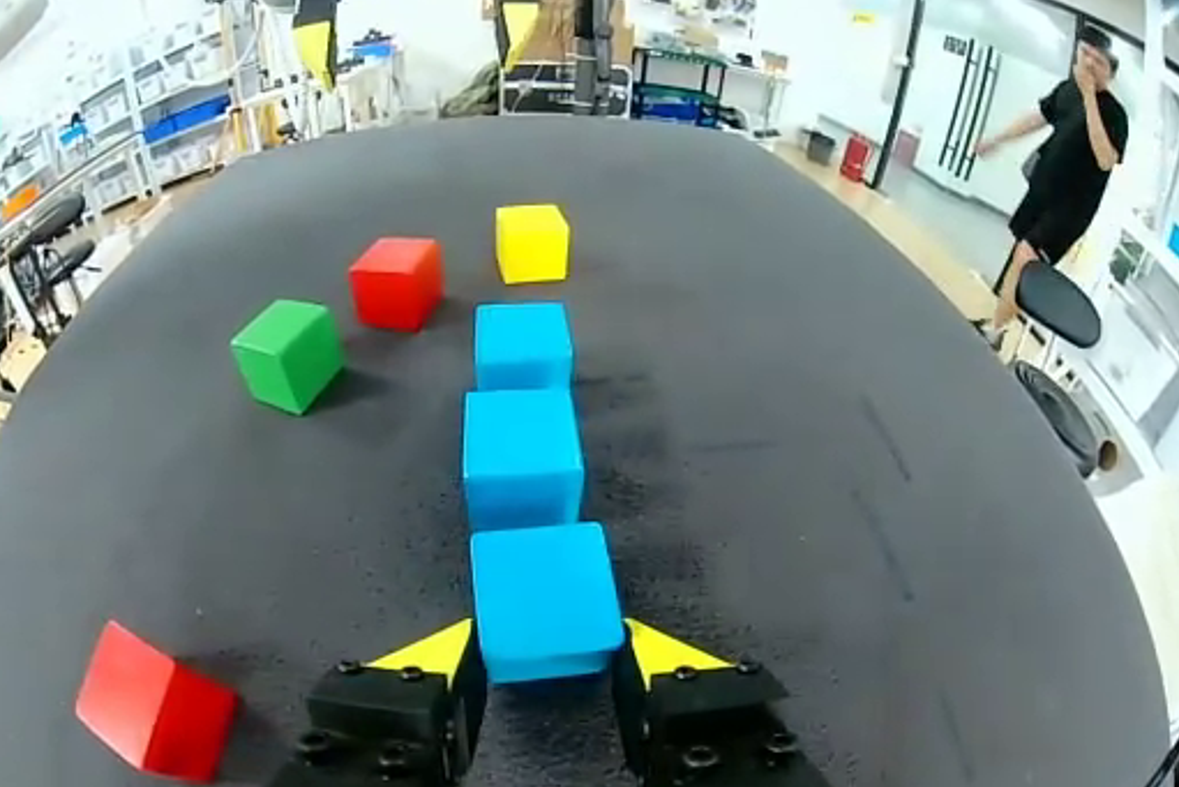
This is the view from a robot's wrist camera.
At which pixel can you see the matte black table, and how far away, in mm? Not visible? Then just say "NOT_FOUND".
x=852, y=490, 154 mm
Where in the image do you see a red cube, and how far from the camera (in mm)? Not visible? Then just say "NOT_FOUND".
x=393, y=285, 183 mm
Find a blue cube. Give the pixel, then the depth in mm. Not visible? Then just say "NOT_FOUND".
x=543, y=596, 93 mm
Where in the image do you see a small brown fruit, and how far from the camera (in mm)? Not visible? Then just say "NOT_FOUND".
NOT_FOUND
